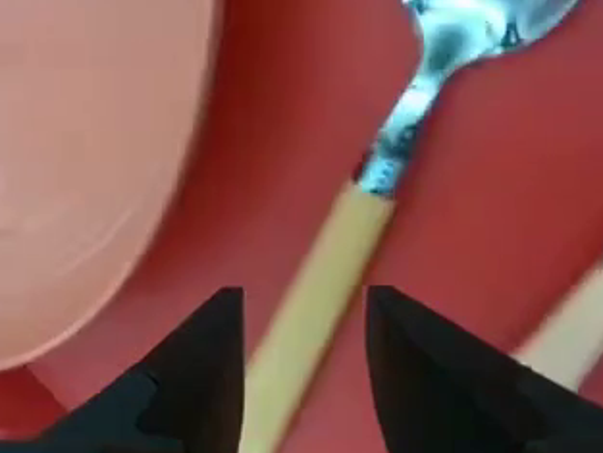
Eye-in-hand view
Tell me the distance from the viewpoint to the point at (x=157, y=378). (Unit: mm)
about 70 millimeters
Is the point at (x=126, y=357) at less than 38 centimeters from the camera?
yes
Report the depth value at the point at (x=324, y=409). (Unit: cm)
about 18.1 centimeters
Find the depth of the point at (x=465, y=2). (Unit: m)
about 0.136 meters
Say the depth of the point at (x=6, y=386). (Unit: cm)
about 22.4 centimeters
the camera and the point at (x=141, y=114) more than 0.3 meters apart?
no
